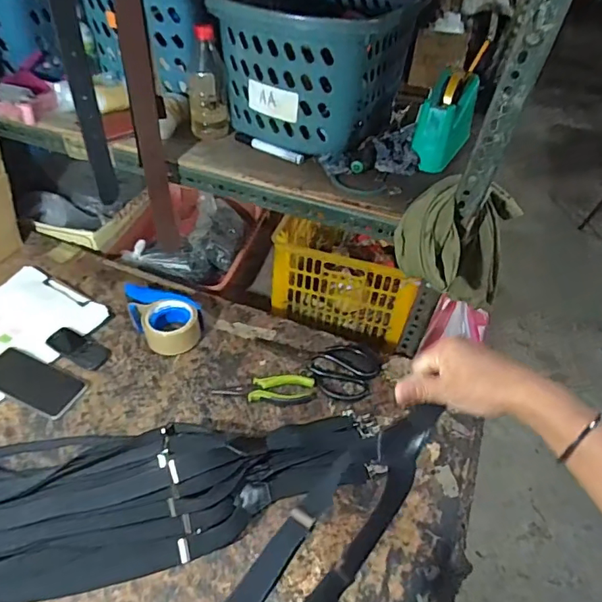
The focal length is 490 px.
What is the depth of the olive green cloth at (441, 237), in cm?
72.4
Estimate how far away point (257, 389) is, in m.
0.789
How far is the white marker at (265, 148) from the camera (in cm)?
82.2
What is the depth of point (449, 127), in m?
0.751
